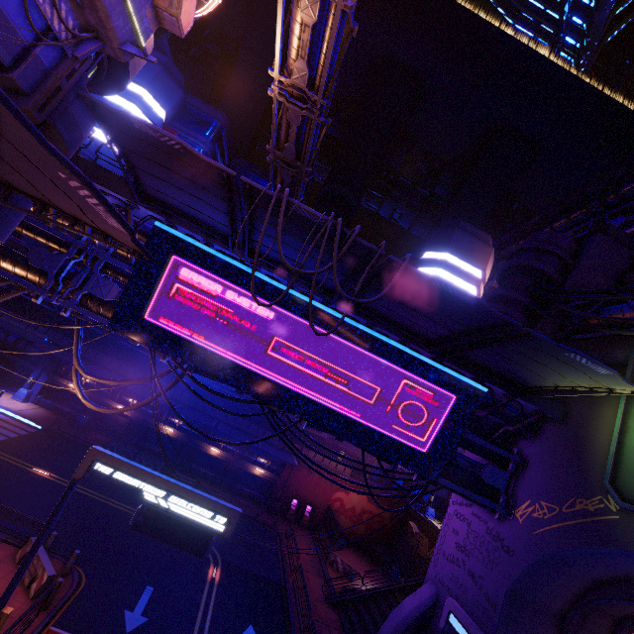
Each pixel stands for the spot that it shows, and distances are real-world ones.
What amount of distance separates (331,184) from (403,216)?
22.4 m

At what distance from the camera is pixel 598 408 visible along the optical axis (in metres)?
12.0

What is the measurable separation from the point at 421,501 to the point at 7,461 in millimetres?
36651

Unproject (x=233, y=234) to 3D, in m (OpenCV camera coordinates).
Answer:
(-2.89, -2.86, 10.95)

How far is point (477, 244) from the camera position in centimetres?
4306

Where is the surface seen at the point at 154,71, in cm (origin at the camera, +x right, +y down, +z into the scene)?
(-2014, -3031, 3919)

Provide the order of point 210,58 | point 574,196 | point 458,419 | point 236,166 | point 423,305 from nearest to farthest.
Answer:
point 423,305 < point 458,419 < point 574,196 < point 236,166 < point 210,58

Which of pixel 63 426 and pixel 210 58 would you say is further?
pixel 210 58

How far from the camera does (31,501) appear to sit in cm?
1792

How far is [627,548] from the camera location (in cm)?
941

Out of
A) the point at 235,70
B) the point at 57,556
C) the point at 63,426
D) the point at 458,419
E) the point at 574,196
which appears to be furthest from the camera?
the point at 235,70

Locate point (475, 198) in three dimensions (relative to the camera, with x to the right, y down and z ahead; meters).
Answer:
(32.09, -24.04, 64.38)

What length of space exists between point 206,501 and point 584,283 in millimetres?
20224

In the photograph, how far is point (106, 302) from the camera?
12.4 meters

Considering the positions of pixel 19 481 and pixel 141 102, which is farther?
pixel 141 102

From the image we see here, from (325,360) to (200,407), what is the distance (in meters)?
25.1

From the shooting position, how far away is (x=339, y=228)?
307 inches

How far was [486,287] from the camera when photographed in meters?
51.0

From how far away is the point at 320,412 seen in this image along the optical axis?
1239cm

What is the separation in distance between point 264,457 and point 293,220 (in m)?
30.3

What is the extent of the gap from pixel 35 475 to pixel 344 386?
22.1 m

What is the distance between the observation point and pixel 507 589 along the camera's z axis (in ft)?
39.5

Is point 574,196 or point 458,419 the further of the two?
point 574,196
